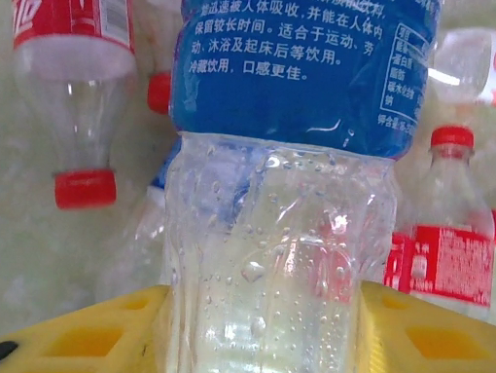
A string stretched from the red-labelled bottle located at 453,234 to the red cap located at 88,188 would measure 22.3 cm.
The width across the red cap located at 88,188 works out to 1.9 cm.
